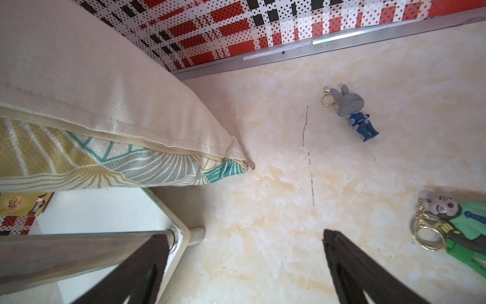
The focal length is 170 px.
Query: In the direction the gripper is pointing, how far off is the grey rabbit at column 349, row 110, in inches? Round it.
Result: 7
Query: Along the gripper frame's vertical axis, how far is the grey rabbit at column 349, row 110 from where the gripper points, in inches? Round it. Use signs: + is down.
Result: -1
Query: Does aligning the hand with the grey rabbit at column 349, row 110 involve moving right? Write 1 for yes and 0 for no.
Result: 1
